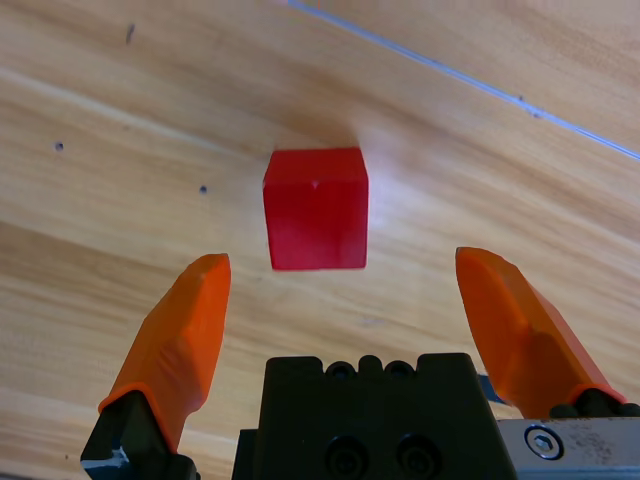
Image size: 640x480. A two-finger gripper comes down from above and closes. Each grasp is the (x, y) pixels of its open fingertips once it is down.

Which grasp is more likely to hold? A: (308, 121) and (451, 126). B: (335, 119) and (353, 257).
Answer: B

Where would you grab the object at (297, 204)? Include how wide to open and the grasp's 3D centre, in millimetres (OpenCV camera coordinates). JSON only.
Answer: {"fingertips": [[251, 198], [386, 194]], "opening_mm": 62, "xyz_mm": [0, -21, 180]}

